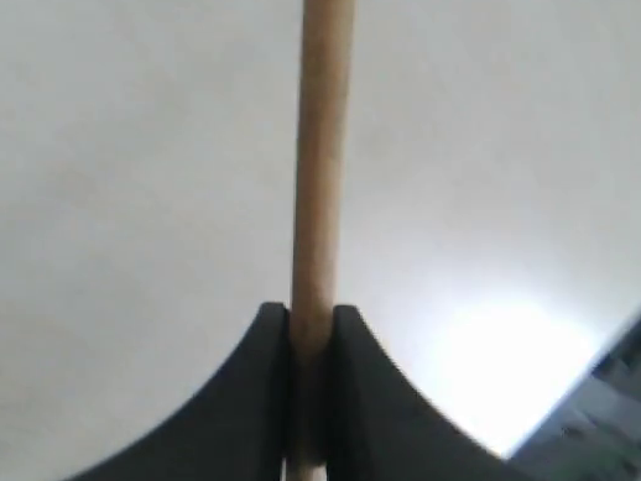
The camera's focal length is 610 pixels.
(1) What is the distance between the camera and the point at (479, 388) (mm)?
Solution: Its depth is about 476 mm.
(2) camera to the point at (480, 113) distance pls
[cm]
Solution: 35.5 cm, roughly.
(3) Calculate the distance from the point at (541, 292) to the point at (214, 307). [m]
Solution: Somewhere around 0.261 m.
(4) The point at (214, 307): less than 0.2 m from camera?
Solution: no
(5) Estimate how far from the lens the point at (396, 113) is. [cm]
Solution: The depth is 32.3 cm.
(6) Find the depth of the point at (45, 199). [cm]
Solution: Close to 24.7 cm.
